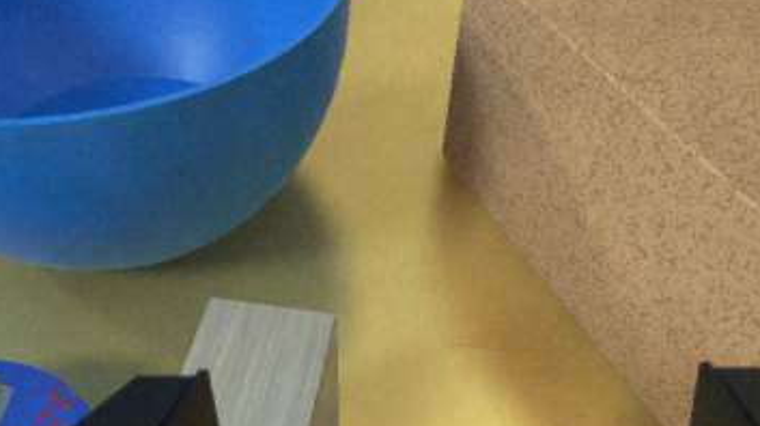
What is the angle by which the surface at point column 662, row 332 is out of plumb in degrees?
0 deg.
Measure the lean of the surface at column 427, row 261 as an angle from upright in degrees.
90 deg.
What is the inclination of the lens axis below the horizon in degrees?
45 deg.
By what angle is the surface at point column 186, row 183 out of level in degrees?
79 deg.
